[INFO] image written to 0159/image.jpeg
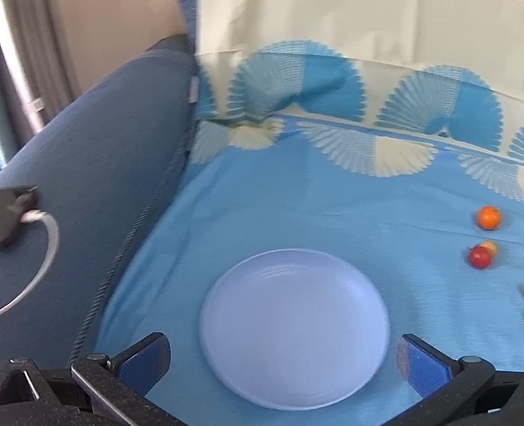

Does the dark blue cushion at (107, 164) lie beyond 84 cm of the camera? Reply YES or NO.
NO
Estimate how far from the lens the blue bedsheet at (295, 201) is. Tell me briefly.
50.8 cm, roughly.
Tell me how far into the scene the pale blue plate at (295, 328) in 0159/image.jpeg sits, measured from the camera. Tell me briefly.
35.6 cm or so.
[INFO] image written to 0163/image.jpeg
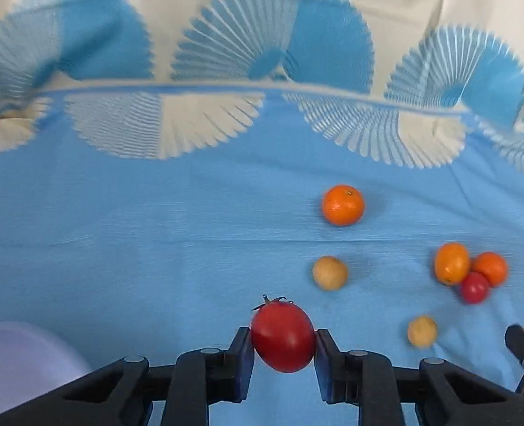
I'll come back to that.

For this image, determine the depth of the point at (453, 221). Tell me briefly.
Maybe 33.1 cm.
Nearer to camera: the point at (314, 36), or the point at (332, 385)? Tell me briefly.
The point at (332, 385) sits closer.
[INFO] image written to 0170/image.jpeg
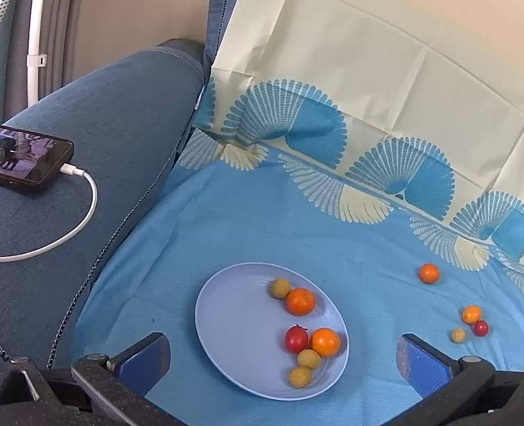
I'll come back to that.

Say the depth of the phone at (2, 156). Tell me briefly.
It's roughly 25.3 cm from the lens.
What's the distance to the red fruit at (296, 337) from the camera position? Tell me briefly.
38.4 cm or so.
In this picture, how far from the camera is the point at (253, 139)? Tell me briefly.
Somewhere near 70.3 cm.
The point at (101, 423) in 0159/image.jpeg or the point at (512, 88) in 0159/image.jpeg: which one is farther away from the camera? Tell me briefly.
The point at (512, 88) in 0159/image.jpeg sits farther back.
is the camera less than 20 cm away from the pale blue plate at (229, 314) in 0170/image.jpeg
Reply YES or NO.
NO
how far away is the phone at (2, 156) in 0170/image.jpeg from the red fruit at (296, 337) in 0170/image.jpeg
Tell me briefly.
It comes to 36.9 cm.
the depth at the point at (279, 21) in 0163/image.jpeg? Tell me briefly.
Looks like 39.2 cm.
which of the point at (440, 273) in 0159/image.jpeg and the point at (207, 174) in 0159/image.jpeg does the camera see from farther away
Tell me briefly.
The point at (207, 174) in 0159/image.jpeg, I'd say.
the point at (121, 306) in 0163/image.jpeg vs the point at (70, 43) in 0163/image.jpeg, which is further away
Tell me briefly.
The point at (70, 43) in 0163/image.jpeg is deeper.
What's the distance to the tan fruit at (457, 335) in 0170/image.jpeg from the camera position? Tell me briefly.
That's 47.9 cm.
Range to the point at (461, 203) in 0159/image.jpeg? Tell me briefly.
About 49.7 cm from the camera.
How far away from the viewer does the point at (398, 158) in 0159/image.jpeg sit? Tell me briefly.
58.0 cm or so.
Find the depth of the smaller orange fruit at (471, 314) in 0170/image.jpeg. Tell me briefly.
Approximately 52.6 cm.
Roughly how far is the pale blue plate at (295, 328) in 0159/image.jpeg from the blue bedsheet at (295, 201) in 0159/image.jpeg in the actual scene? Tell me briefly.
Straight line: 20.7 cm.
